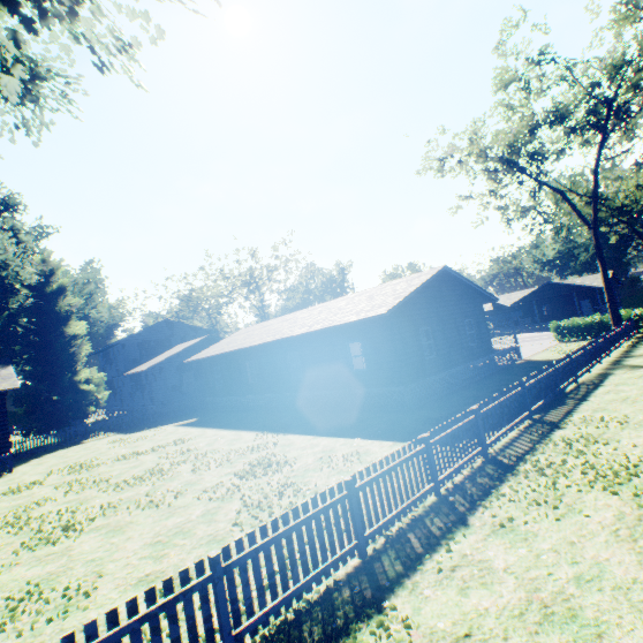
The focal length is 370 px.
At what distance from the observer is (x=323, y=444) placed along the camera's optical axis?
13.9m

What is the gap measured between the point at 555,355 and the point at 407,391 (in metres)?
15.2

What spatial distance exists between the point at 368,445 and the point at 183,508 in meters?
6.03

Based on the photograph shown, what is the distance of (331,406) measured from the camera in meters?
20.7

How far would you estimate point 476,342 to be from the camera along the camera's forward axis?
74.8 feet

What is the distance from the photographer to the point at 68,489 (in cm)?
1404

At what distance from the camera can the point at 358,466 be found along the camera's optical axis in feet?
35.3

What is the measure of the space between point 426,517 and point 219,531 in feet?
14.6

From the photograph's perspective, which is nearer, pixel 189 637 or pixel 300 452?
pixel 189 637

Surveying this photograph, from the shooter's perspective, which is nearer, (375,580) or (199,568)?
(199,568)

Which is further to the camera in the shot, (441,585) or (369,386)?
(369,386)

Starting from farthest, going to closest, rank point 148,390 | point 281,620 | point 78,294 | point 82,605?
1. point 78,294
2. point 148,390
3. point 82,605
4. point 281,620

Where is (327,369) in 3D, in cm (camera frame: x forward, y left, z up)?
(2064, -31, -266)

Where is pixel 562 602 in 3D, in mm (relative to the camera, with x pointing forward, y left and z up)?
(4627, -2908, -3391)

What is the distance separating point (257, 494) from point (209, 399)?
74.0 feet

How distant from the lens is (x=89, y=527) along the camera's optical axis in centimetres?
976

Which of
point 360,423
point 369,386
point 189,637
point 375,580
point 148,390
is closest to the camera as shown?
point 189,637

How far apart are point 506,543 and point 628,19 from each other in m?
28.8

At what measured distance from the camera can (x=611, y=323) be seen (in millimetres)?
28516

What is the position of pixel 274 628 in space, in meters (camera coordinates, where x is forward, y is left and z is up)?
(4.93, 0.63, -4.05)

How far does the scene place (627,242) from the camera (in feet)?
229

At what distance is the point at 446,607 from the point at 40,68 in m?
27.6

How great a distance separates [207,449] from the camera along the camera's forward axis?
1644 centimetres
